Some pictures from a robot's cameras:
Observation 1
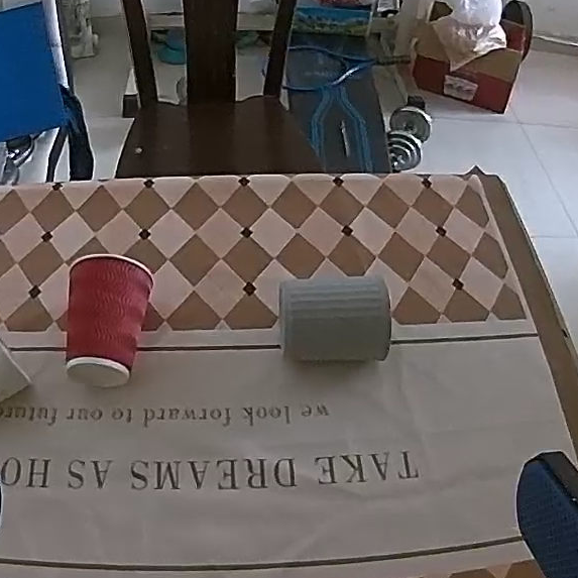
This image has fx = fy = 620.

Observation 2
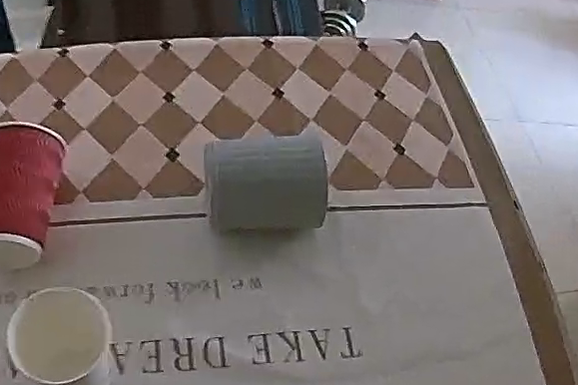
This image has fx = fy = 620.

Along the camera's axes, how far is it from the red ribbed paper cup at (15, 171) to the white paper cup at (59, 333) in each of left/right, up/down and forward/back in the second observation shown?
64 millimeters to the right, then 133 millimeters down, then 80 millimeters back.
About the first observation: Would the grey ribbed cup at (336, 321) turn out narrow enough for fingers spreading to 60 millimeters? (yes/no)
No.
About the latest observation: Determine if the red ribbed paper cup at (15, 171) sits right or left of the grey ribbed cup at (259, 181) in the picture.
Left.
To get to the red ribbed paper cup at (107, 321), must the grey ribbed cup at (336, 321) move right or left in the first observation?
Left.
